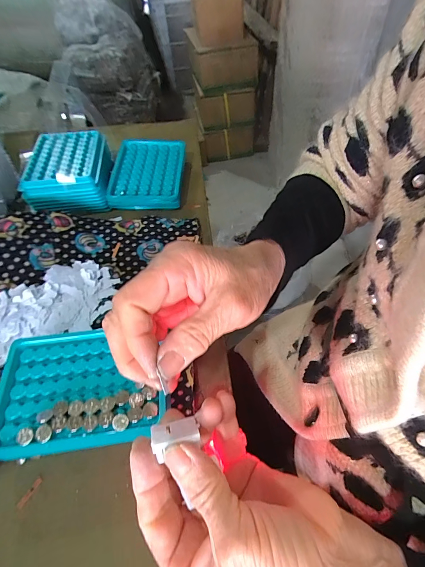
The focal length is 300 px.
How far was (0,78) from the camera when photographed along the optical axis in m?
1.53

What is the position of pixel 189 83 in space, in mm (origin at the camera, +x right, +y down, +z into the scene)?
(-160, -1485, 2444)

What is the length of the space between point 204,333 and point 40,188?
34.0cm

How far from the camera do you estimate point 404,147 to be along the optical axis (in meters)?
0.20

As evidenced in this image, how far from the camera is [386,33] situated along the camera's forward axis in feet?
3.23

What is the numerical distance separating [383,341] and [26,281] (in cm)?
35.4

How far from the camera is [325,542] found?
135mm

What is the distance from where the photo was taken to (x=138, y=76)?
1.60 metres

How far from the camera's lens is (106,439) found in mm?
226

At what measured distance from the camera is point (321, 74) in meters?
1.09

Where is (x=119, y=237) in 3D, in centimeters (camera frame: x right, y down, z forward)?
(-11.0, -5.2, 38.2)

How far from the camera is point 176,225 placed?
0.40 m

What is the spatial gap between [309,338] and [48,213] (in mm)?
337

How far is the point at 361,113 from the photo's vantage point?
265mm

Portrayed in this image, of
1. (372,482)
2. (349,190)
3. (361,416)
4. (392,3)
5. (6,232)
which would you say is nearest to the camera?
(361,416)

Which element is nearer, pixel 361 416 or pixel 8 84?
pixel 361 416

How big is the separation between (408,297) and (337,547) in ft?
0.42

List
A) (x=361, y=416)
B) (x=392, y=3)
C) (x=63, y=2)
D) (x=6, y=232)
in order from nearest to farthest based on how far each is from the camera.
(x=361, y=416) → (x=6, y=232) → (x=392, y=3) → (x=63, y=2)

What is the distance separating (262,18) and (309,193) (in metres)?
2.16

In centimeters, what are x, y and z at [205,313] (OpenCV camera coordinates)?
(-0.4, 1.9, 17.8)

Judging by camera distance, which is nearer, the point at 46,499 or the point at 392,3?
the point at 46,499

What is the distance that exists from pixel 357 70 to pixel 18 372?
130.8 cm

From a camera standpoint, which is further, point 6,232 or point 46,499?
point 6,232
